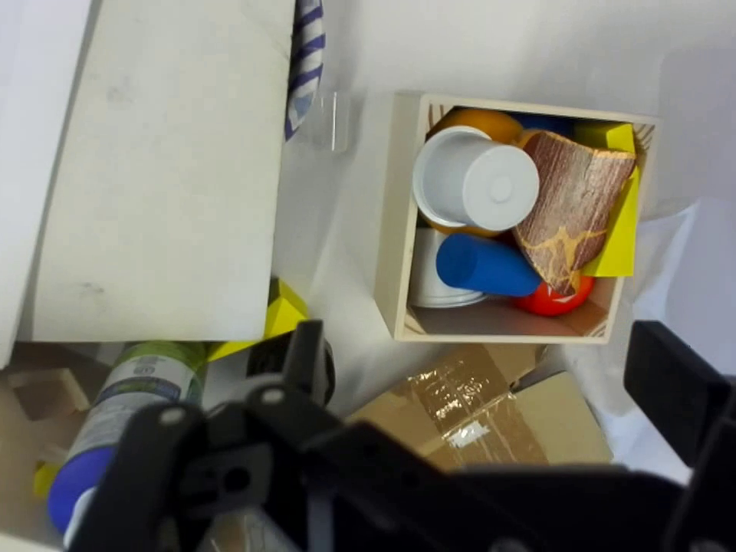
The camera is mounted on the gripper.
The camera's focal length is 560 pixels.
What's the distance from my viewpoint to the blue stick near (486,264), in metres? 0.28 metres.
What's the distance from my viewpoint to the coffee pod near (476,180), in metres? 0.24 metres.
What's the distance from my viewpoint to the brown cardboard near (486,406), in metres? 0.38 metres.
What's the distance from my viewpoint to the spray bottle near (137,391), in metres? 0.26 metres.
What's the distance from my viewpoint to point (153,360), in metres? 0.29 metres.
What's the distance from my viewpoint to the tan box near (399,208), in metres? 0.30 metres.
